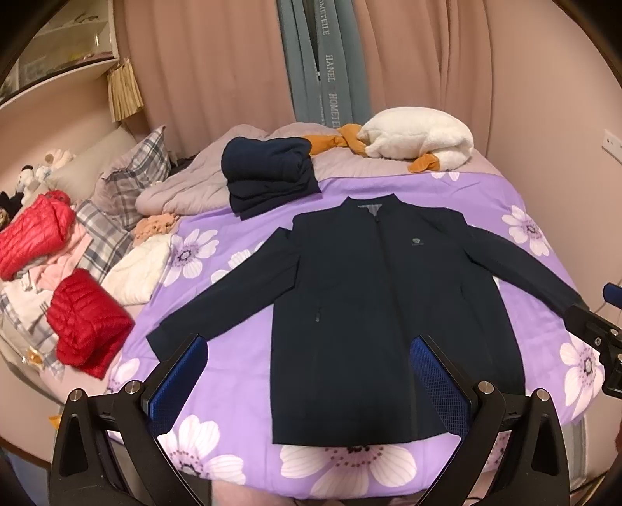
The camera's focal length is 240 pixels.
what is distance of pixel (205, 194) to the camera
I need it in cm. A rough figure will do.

86

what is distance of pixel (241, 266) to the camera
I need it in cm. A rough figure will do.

61

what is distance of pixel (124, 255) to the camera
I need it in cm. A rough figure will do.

74

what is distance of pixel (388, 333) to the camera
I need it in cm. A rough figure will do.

42

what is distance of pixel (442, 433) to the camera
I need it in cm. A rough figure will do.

28

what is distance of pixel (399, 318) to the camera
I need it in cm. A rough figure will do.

44

